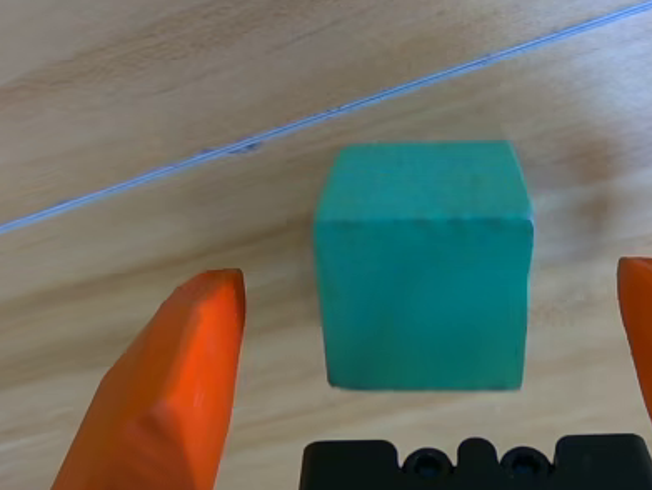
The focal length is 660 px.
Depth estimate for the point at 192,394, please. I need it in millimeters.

Around 107 mm.

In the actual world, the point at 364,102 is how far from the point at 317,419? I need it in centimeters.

Just about 9.8 cm.

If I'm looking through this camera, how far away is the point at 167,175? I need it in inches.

I'd say 6.5 in.

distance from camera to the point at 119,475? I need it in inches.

3.5 in.

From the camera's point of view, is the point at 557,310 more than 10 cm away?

Yes.

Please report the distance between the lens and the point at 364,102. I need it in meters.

Roughly 0.148 m from the viewpoint.

